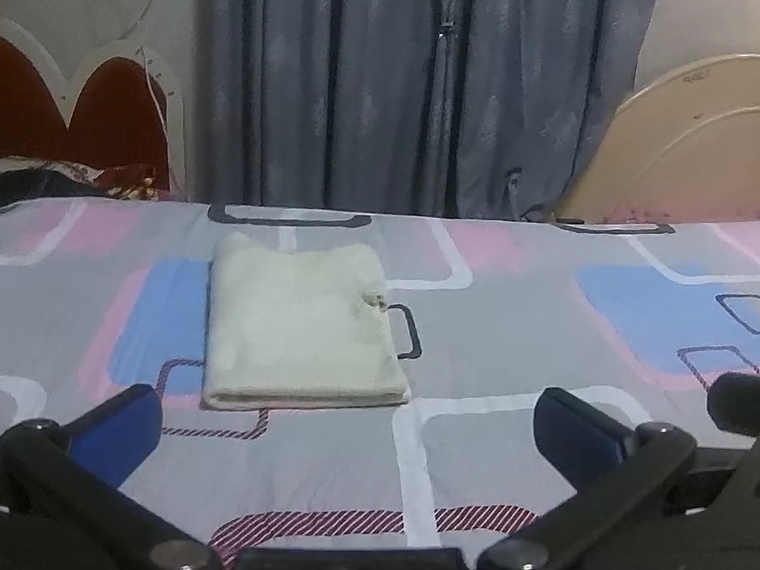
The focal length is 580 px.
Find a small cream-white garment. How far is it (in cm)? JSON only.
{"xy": [298, 329], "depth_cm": 53.3}
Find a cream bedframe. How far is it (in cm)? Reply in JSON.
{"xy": [717, 138], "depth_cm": 165.6}
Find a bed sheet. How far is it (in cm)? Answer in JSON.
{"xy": [55, 305], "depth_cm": 58.8}
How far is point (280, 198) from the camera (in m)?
1.640
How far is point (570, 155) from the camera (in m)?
1.607
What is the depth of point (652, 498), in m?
0.074
